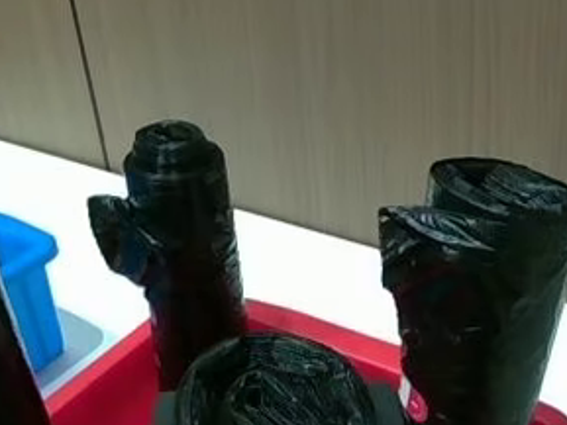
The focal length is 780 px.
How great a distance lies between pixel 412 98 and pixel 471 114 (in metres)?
0.036

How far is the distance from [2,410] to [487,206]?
0.149 meters

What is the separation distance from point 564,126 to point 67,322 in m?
0.305

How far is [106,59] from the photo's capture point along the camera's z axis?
23.24 inches

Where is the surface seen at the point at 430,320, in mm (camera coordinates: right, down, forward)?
(43, 31, 229)

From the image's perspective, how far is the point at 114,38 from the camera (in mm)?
574

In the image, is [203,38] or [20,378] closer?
[20,378]

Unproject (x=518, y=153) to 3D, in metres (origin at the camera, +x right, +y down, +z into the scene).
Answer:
(0.127, -0.032, 0.419)

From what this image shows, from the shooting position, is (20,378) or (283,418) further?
(20,378)

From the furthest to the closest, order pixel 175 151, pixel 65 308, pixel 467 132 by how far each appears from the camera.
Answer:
pixel 65 308 → pixel 467 132 → pixel 175 151

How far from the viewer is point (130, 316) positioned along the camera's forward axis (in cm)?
46.8

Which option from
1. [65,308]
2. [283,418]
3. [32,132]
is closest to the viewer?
[283,418]

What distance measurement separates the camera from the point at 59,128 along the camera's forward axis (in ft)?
2.197

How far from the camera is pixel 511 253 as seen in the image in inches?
8.27

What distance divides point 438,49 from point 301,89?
10.2 centimetres

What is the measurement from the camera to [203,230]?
0.280m

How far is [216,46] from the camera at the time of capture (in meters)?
0.516

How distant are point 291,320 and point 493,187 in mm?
132

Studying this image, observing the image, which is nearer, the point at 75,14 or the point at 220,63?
the point at 220,63

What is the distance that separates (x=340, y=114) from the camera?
48.0 centimetres

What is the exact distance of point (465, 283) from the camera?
0.217m

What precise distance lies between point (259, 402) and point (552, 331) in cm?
11.3

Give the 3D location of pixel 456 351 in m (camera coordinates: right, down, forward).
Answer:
(0.050, 0.040, 0.227)
